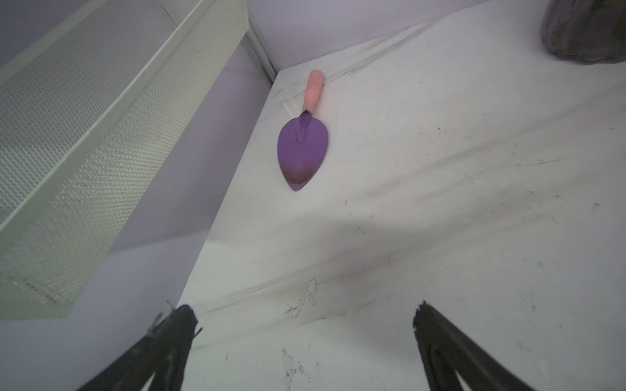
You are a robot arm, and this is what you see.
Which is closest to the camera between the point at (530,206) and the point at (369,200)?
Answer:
The point at (530,206), it seems.
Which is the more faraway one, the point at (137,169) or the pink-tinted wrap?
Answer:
I can't find the pink-tinted wrap in this picture.
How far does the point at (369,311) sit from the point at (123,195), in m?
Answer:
My estimate is 0.214m.
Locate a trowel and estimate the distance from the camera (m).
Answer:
(302,148), 0.307m
